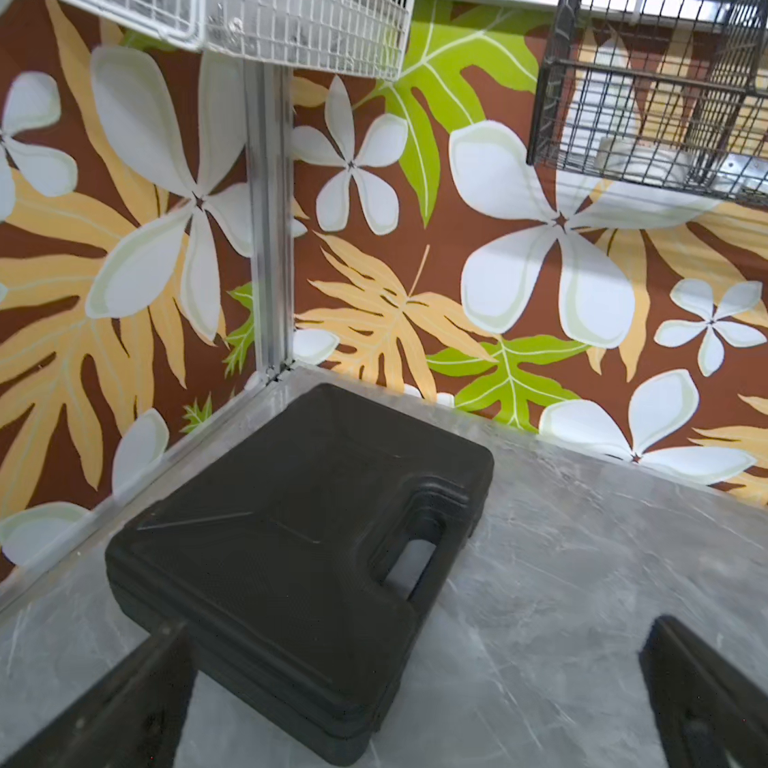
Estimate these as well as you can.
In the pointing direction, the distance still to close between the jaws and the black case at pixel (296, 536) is 161 mm.
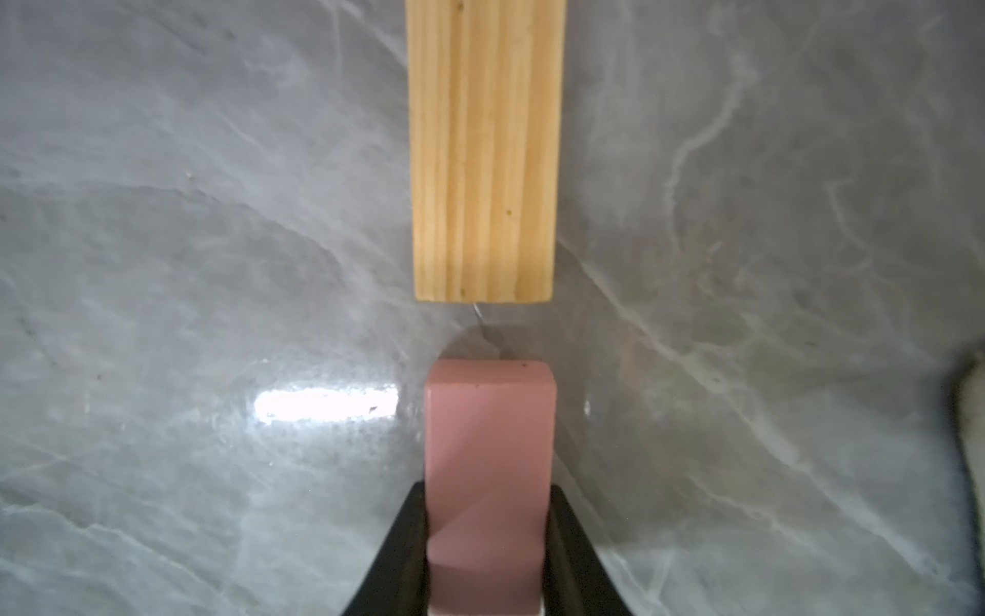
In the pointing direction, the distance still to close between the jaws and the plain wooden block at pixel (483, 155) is 10 mm.
